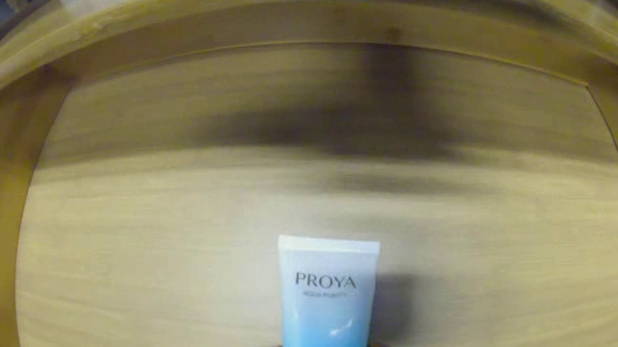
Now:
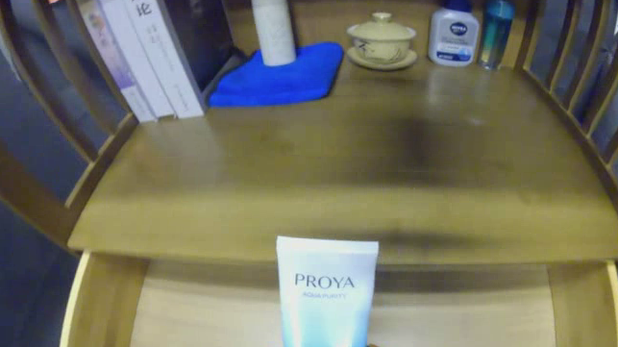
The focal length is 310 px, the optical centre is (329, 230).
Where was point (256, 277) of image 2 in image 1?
[171, 140]
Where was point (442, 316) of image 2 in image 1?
[506, 197]
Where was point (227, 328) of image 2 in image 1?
[121, 235]
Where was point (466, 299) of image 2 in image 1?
[535, 172]
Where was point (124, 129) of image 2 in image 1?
[35, 3]
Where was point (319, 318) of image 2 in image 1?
moved
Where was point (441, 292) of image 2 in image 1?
[498, 157]
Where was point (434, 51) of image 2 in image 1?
out of view
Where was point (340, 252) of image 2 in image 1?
moved
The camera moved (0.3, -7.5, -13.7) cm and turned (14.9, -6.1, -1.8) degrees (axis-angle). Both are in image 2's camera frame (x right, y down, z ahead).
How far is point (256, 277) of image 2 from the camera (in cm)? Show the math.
Match in image 1: (171, 140)
Lens distortion: too large to triangulate
Depth ≈ 31.4 cm
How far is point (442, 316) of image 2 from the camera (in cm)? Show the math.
Match in image 1: (506, 197)
Lens distortion: too large to triangulate
Depth ≈ 27.4 cm
